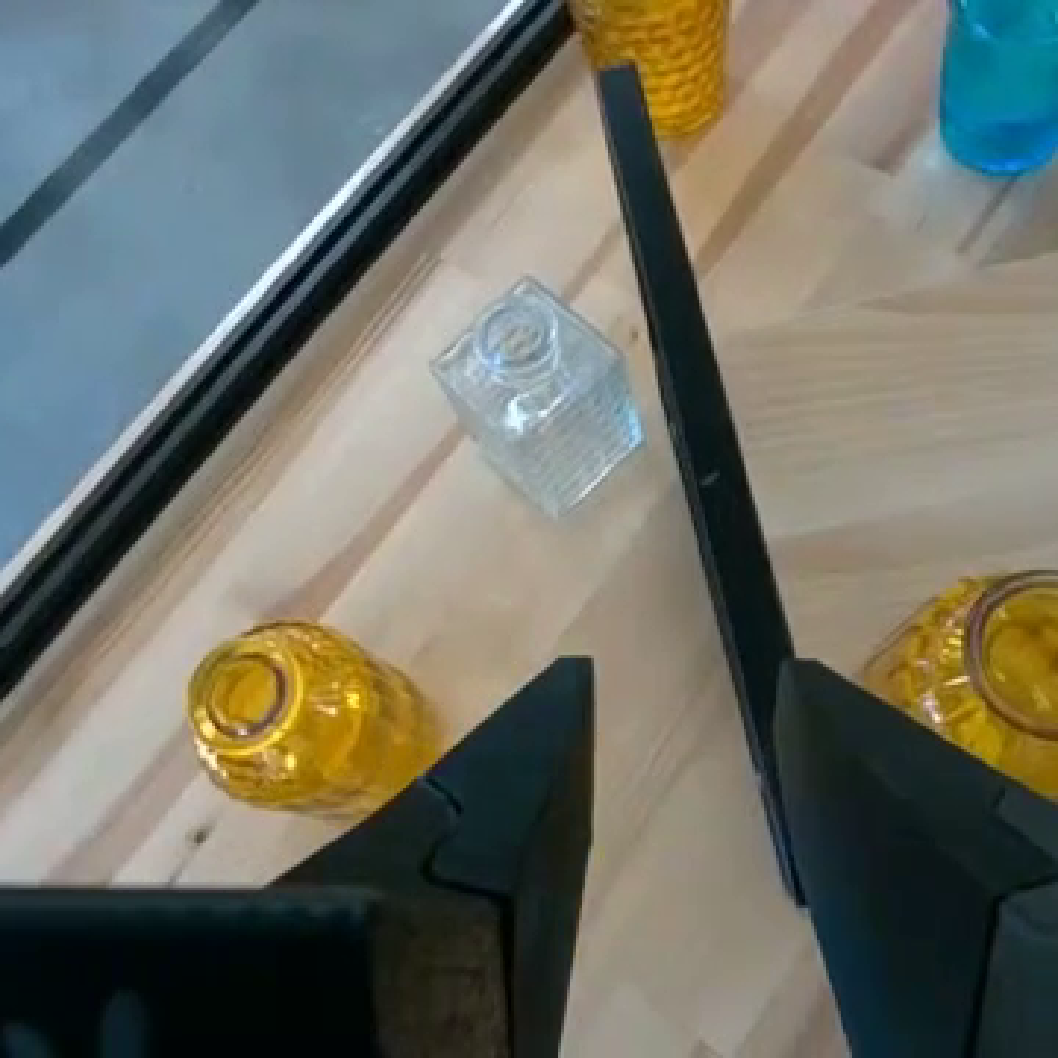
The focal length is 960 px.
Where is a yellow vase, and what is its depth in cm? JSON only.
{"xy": [307, 718], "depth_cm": 28.6}
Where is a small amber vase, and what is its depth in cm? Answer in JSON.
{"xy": [1006, 665], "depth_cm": 20.0}
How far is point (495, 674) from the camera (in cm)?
37.2
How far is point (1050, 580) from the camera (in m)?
0.20
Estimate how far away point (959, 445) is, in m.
0.33
